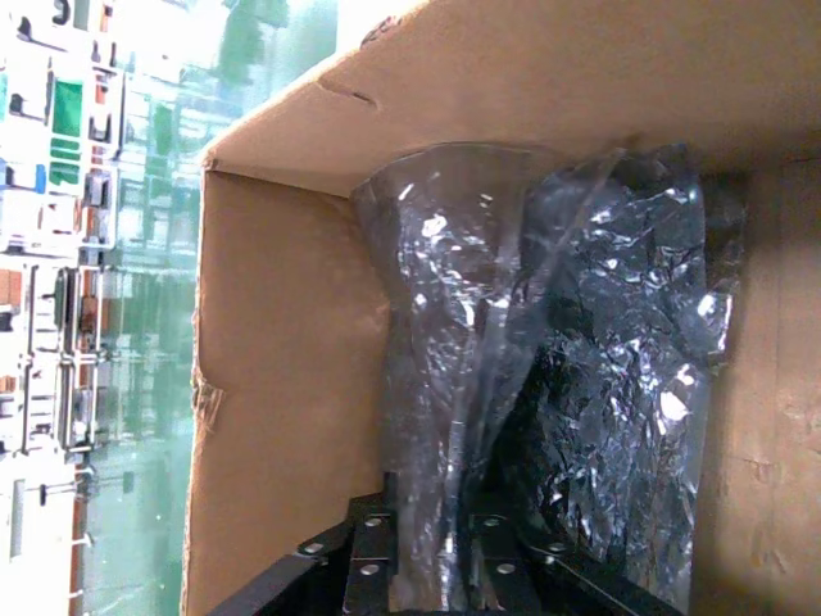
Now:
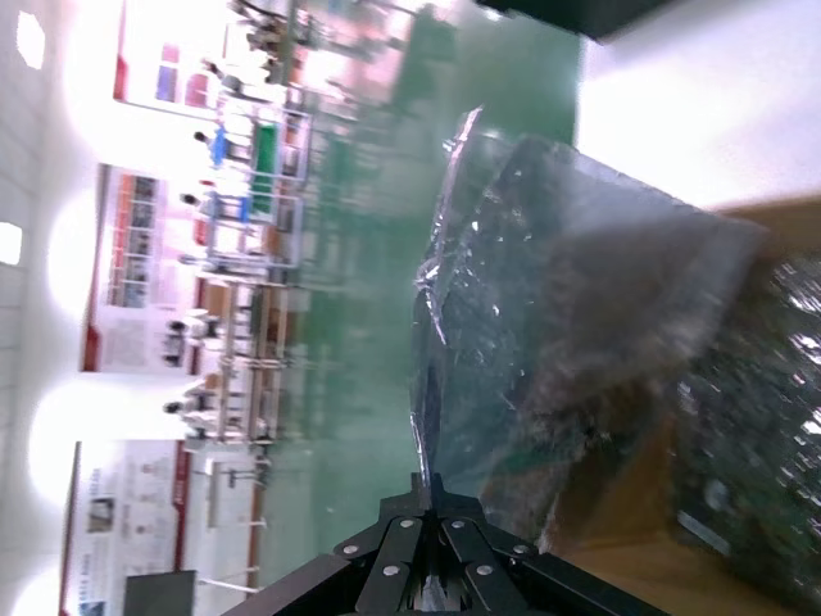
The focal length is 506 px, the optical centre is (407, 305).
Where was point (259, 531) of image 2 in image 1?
[82, 551]
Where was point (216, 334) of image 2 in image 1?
[11, 327]
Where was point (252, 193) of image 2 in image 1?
[52, 160]
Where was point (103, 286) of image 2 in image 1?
out of view
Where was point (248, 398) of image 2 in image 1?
[58, 400]
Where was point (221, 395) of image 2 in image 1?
[21, 400]
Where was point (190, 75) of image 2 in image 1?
out of view
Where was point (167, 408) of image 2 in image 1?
out of view
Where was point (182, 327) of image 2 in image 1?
out of view
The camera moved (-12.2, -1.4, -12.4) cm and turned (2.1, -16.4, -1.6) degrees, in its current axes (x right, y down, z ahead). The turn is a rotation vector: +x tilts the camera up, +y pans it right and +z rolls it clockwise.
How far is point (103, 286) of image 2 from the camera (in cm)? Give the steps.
In image 1: out of view, so can't triangulate
Depth ≈ 642.9 cm
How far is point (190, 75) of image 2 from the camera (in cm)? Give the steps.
In image 1: out of view, so can't triangulate
Depth ≈ 649.3 cm
